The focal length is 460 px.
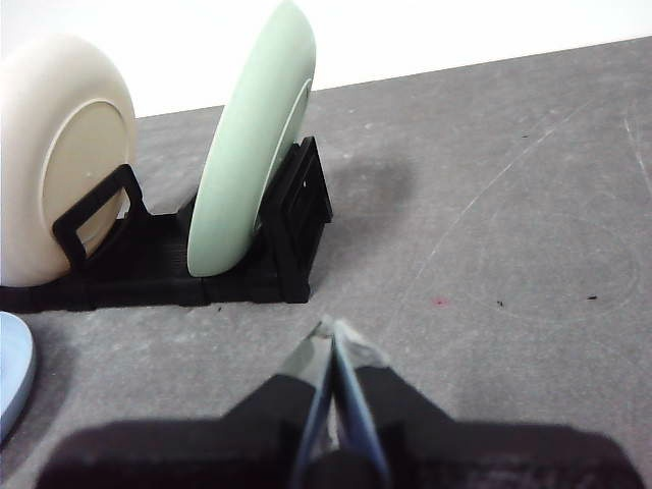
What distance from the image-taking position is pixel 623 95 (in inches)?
19.50

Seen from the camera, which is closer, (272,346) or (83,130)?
(272,346)

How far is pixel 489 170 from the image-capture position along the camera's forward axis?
0.42 m

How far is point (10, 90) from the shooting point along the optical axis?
10.84 inches

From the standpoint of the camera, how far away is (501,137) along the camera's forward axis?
477 mm

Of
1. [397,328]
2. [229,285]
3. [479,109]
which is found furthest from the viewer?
[479,109]

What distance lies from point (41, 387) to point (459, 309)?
282 millimetres

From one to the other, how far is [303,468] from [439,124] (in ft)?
1.66

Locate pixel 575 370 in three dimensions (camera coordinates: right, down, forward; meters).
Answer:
(0.124, 0.066, 0.238)

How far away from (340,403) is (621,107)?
498 millimetres

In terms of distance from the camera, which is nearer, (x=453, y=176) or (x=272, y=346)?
(x=272, y=346)

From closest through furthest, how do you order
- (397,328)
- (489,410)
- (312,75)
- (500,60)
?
(489,410) → (397,328) → (312,75) → (500,60)

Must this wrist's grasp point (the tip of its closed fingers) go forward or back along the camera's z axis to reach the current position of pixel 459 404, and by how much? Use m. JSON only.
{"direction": "forward", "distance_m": 0.102}

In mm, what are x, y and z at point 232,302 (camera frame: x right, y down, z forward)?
(-76, 44, 345)

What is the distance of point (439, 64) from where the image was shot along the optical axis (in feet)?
2.31

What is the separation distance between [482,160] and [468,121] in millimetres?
104

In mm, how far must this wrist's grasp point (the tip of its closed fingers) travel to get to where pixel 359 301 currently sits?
185

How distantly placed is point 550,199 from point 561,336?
146 millimetres

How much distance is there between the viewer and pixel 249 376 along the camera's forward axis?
281 mm

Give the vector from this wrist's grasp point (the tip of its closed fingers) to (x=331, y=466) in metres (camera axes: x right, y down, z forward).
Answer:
(-0.001, 0.046, 0.014)

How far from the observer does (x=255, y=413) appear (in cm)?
8.1

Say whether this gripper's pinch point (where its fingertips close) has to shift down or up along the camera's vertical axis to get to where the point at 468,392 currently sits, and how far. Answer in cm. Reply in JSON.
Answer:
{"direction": "down", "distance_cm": 5.2}

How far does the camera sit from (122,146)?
0.41m

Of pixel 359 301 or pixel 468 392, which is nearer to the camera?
pixel 468 392

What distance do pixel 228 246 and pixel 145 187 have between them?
1.111ft

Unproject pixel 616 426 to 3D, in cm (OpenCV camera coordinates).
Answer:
(12.9, 8.4, 21.0)

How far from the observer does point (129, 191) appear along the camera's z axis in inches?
16.52
